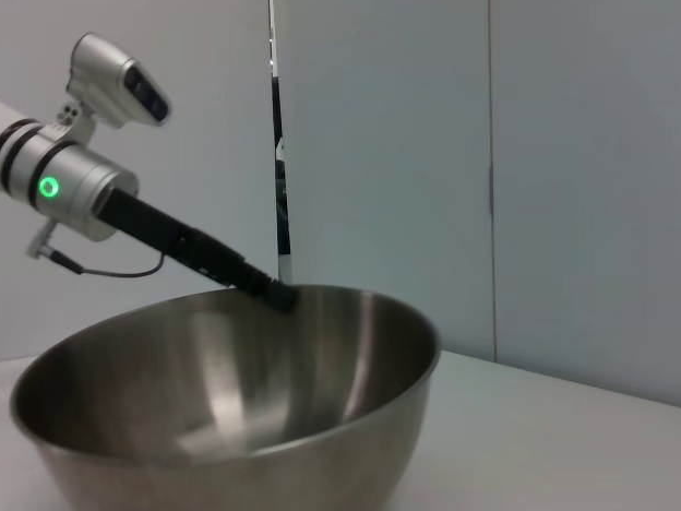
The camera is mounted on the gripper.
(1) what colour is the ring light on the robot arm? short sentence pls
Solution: The ring light is green.
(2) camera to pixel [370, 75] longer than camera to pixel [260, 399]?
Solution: Yes
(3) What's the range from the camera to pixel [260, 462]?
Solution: 0.263 m
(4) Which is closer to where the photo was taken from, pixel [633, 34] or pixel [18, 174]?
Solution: Pixel [18, 174]
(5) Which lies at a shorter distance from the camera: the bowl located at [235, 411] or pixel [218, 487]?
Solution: Pixel [218, 487]
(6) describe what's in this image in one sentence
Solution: A robot arm with a camera mounted on it reaches its black gripper over a large metal bowl on a white surface, with pale panels behind.
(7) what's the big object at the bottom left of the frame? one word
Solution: Bowl
